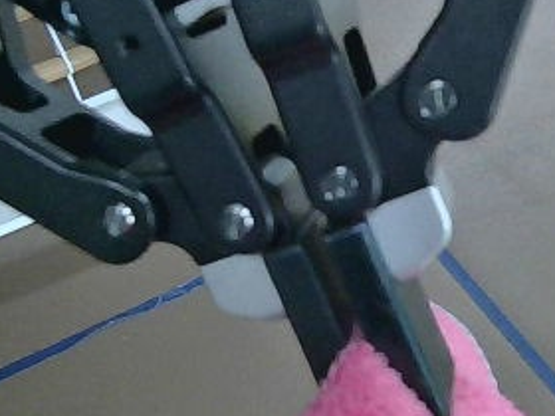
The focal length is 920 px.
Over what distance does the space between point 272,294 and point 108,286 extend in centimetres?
49.8

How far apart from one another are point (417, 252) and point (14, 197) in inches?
2.76

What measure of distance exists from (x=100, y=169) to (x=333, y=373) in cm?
5.4

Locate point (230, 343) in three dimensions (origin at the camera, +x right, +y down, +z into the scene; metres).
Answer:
(-0.030, 0.087, 0.590)

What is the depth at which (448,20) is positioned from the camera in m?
0.130

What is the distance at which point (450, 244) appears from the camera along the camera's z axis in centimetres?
62.0

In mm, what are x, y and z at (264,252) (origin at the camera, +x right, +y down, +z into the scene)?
(-2, 8, 156)

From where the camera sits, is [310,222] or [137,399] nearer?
[310,222]

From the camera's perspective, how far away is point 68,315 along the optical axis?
0.628 m

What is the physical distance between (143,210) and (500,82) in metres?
0.064

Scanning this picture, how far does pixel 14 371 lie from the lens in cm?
60.3

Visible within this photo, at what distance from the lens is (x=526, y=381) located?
0.537 metres

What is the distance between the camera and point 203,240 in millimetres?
159

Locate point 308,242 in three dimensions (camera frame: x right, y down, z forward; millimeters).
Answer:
(5, 6, 153)

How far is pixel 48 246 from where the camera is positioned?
0.677 m

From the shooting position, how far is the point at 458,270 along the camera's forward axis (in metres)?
0.604

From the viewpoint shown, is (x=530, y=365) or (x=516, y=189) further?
(x=516, y=189)

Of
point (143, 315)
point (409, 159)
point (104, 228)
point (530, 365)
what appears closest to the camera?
point (409, 159)

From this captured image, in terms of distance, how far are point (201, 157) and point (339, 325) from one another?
3.7cm

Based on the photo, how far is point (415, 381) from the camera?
0.499ft

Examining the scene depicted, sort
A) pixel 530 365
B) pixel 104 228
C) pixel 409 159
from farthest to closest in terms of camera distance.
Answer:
pixel 530 365 > pixel 104 228 > pixel 409 159
